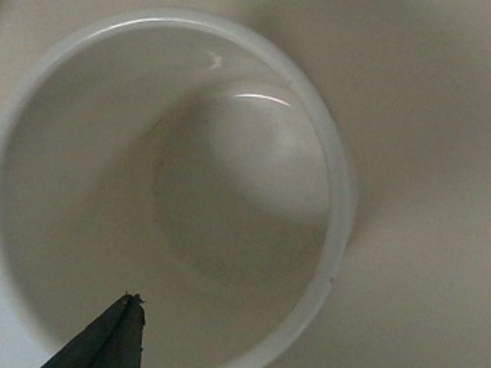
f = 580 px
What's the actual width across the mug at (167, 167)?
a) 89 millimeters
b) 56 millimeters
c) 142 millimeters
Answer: a
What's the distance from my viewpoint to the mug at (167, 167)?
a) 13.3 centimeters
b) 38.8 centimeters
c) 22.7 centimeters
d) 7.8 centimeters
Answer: c
